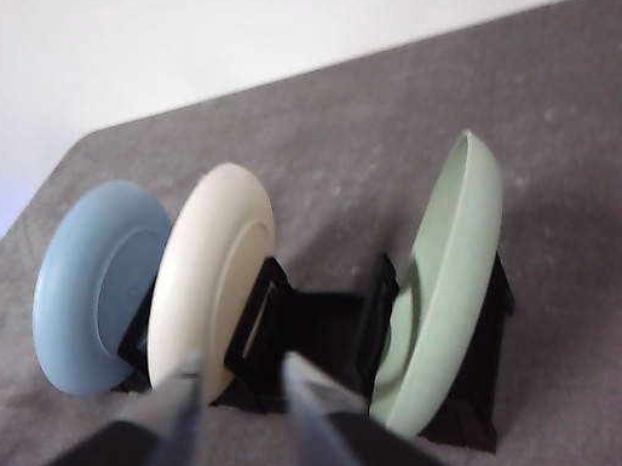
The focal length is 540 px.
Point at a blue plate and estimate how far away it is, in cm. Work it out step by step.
Location: (104, 253)
Edges: (67, 391), (122, 181)
Apparent size = √((122 − 67)² + (391 − 181)²) = 217 px
Actual size ≈ 19.6 cm
Depth = focal length × actual size / apparent size = 540 × 19.6 / 217 = 48.8 cm
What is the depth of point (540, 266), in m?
0.42
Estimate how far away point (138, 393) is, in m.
0.55
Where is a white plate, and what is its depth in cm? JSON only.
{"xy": [223, 235], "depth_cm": 36.7}
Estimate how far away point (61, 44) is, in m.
0.93
